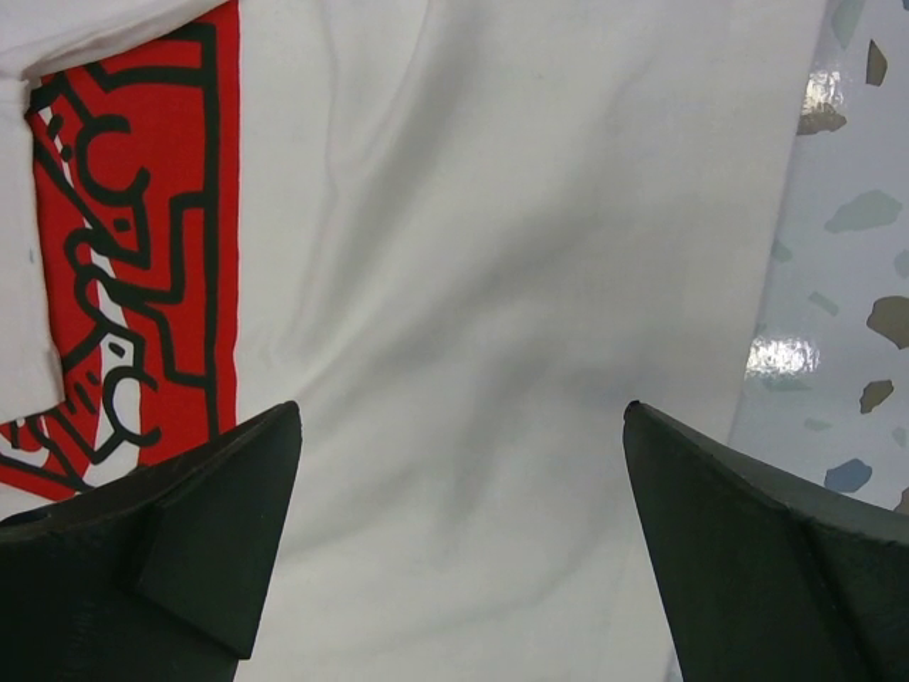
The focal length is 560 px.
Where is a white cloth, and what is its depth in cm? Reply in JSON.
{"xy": [509, 202], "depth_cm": 20.5}
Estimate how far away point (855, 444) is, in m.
0.193
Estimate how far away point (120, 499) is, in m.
0.083
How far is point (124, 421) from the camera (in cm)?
28.3
